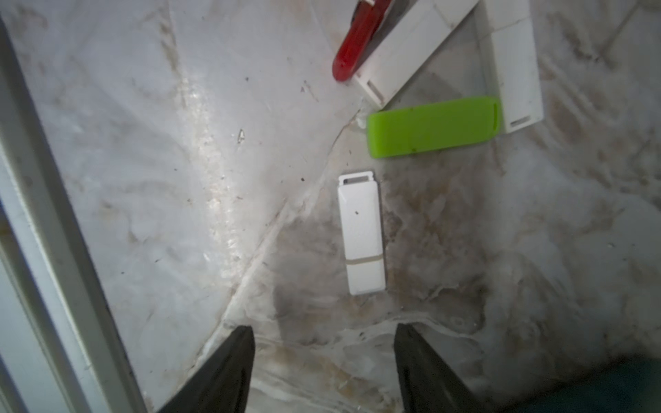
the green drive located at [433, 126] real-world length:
61 mm
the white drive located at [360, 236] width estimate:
19 mm
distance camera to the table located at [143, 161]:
102 mm
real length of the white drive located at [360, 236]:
60 mm
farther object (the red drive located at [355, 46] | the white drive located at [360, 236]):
the white drive
